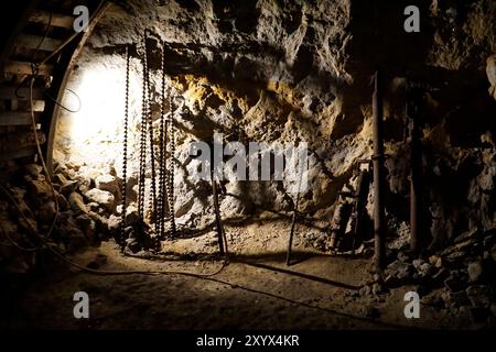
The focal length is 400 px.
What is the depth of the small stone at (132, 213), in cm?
652.0
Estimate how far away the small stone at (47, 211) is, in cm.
597.3
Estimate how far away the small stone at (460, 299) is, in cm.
430.9
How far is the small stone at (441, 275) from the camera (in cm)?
468.8
